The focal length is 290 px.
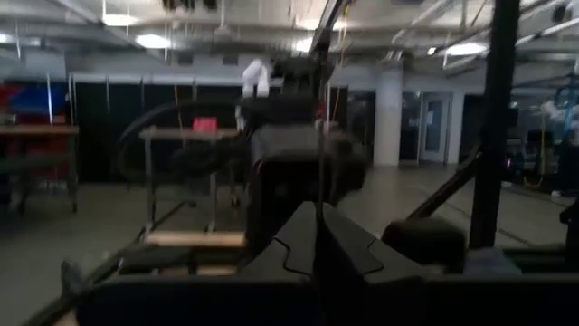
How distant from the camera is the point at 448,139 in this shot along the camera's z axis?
5.195 m

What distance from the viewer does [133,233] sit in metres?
2.685

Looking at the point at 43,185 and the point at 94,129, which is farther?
the point at 94,129

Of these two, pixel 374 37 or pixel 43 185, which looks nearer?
pixel 43 185

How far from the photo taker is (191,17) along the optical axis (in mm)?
4154

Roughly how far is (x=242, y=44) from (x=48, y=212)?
341.1cm

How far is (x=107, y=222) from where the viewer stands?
9.688 feet

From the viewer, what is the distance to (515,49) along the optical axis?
53.0cm

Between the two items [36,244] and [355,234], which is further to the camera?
[36,244]

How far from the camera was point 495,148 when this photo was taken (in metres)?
0.555

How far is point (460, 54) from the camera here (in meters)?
5.016

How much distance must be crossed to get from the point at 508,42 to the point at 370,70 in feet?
15.949

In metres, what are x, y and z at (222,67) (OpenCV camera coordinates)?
(-1.113, -1.575, 4.694)

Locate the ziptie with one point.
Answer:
(320, 192)

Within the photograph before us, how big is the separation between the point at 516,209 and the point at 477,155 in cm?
404.0

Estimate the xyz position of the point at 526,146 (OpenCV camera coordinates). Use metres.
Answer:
(3.873, -0.319, 4.764)

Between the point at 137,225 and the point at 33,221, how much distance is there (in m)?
1.089

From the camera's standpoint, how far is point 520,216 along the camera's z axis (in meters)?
3.413
